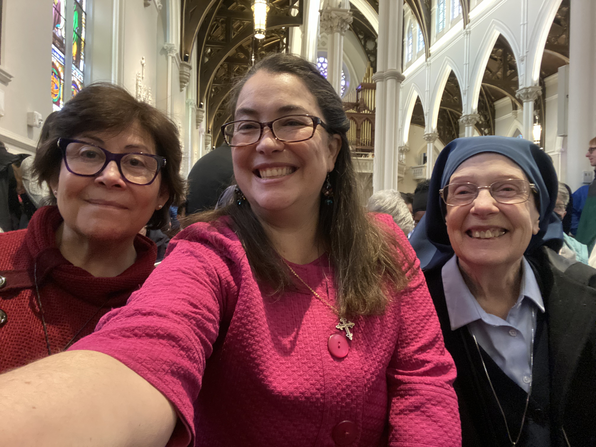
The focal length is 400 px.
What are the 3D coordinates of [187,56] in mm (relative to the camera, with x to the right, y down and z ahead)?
(-3170, -4758, 11562)

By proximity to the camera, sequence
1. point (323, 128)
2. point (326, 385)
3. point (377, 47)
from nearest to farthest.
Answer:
point (326, 385)
point (323, 128)
point (377, 47)

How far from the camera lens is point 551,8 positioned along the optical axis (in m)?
11.9

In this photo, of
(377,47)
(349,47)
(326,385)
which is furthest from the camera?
(349,47)

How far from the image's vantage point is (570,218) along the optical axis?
12.1 feet

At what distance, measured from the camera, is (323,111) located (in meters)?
1.17

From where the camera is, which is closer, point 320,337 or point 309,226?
point 320,337

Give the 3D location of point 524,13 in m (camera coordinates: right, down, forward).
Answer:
(7.13, -6.62, 12.75)

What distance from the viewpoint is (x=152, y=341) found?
666 millimetres

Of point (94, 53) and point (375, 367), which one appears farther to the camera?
point (94, 53)

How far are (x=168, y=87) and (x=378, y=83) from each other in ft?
16.4

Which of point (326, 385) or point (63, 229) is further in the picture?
point (63, 229)

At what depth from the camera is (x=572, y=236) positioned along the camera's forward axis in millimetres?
3826

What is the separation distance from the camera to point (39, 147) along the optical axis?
4.27ft

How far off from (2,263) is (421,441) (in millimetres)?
1228

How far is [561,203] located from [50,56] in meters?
5.21

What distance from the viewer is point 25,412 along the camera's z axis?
0.47 m

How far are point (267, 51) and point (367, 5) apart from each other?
4.83m

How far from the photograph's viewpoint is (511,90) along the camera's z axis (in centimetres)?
1819

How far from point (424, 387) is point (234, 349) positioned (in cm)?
49

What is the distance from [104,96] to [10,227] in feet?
5.69

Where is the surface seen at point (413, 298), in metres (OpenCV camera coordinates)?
(0.32, 0.21, 1.13)

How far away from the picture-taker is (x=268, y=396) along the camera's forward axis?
0.88 meters
